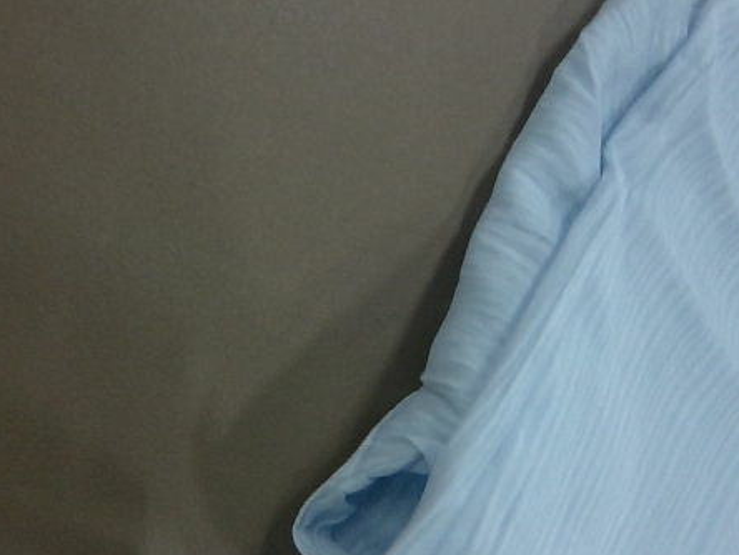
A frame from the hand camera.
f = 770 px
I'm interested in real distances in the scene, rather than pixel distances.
A straight line from the spot at (147,52) to the spot at (453,117) would be 3.3 inches long.
The estimated depth of the spot at (491,330) from the camera is 8.4 inches.
For the spot at (147,52) versus the spot at (586,10), the deeper object is the spot at (586,10).
Measured from the camera, the spot at (268,354) is 7.2 inches away.
The depth of the spot at (453,117) is 8.3 inches.
In this image, the depth of the spot at (664,34) is roughly 9.9 inches.
